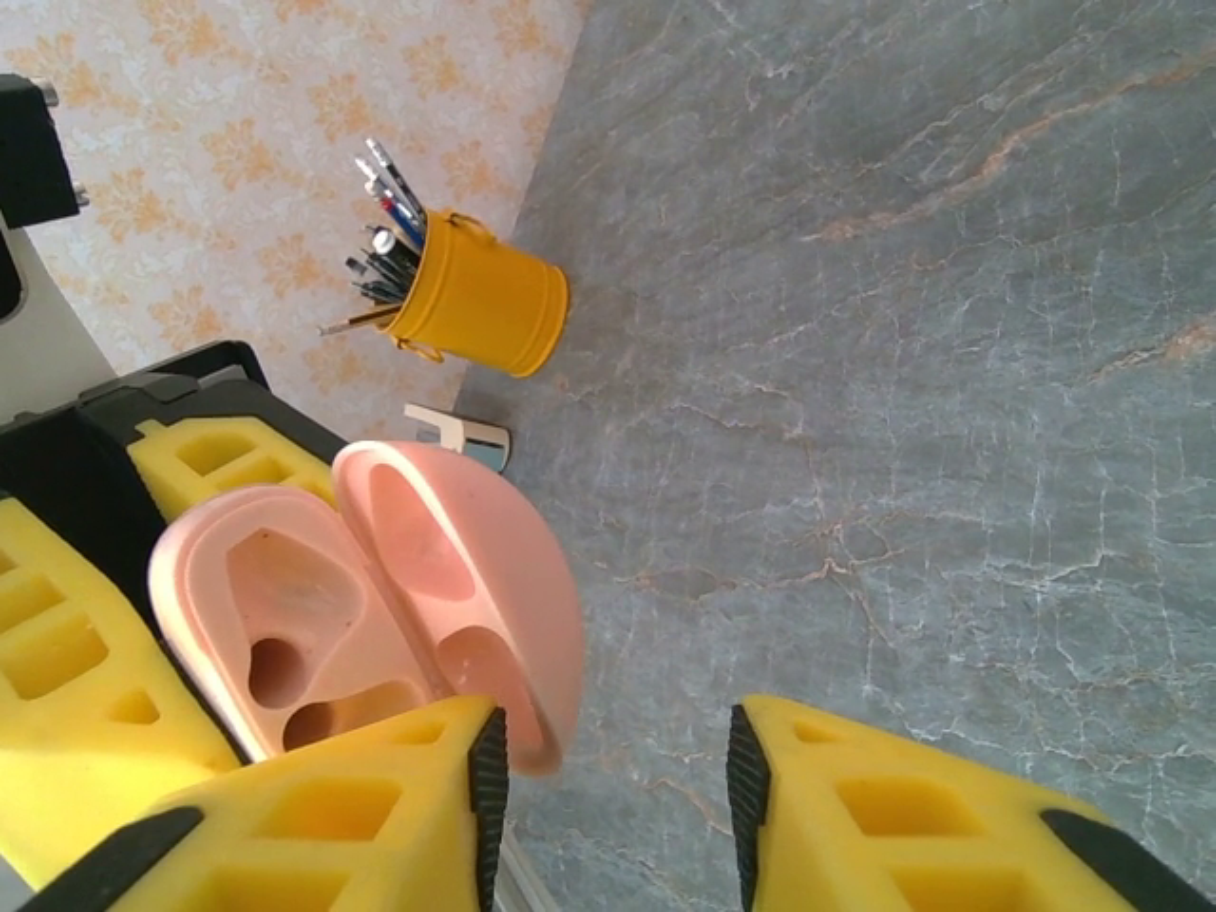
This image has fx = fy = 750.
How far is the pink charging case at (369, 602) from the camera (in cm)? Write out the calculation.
Physical span ≈ 5.1 cm
Endpoints: (151, 591), (578, 614)
Apparent span = √((578 - 151)² + (614 - 591)²) = 428 px
Distance = focal length × physical span / apparent span = 750 × 5.1 / 428 = 8.9 cm
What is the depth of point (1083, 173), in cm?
27.2
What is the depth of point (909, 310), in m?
0.319
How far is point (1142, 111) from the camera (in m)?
0.261
